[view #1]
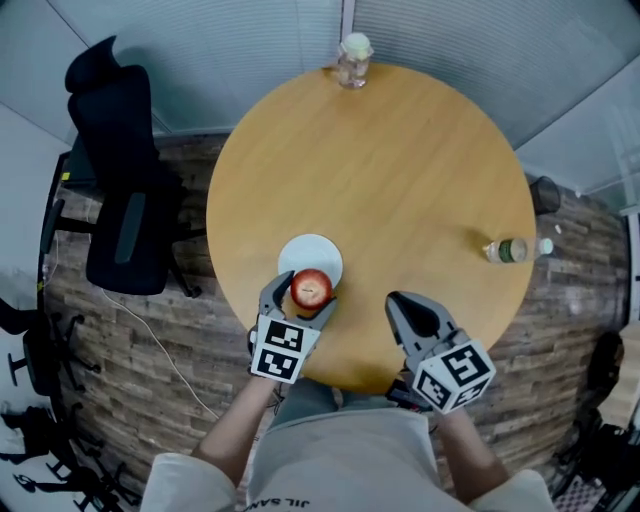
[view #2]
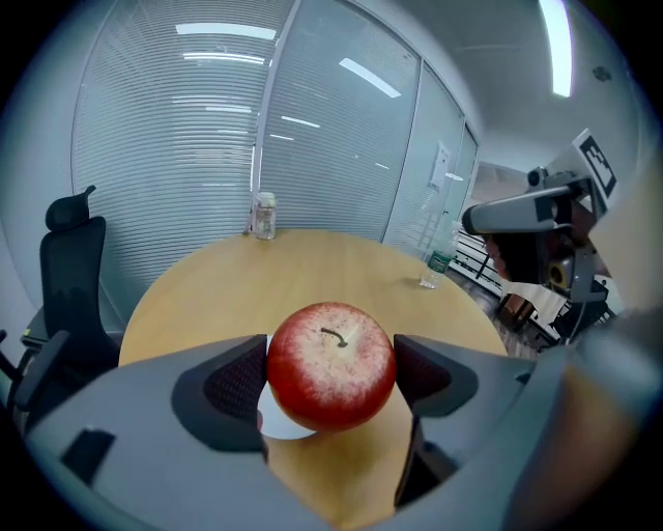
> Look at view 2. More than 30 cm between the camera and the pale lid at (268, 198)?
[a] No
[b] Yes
b
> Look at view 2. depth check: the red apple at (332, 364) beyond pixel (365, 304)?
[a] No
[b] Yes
a
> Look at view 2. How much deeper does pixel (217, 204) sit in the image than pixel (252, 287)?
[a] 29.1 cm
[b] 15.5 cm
a
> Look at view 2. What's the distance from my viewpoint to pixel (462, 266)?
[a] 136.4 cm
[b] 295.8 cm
b
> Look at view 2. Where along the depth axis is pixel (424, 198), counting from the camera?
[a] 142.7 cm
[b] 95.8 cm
a
